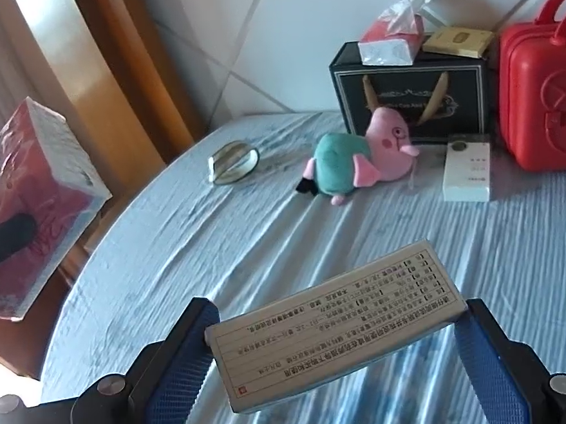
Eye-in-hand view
Would you mind estimating how wide the small white box at column 467, row 168 is (cm)? Round it. Answer: about 8 cm
What distance is the black gift box at column 411, row 94 from the camera at (cm)? Round it. Answer: about 68 cm
Now determine: the small white box at column 467, row 168 or the red toy suitcase, which is farther from the camera? Answer: the small white box
